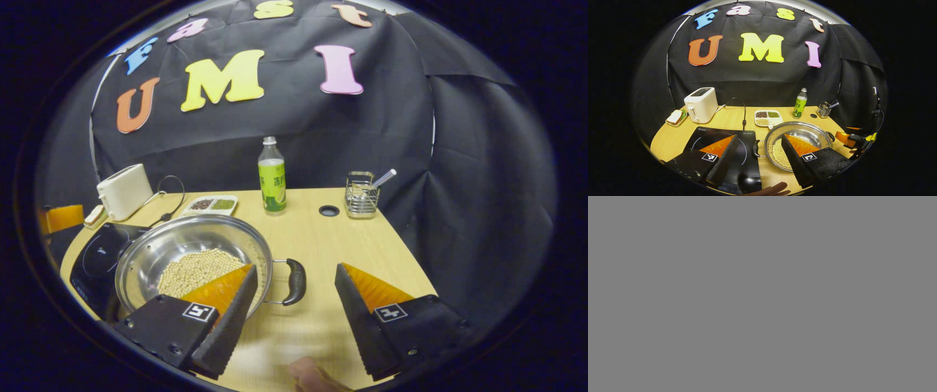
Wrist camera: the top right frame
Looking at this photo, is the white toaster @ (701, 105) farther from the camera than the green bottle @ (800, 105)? No
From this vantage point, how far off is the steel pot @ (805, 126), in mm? 333
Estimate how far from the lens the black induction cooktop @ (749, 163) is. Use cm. 19
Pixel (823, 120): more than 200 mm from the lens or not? Yes
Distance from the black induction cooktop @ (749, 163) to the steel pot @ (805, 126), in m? 0.29
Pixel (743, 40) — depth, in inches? 19
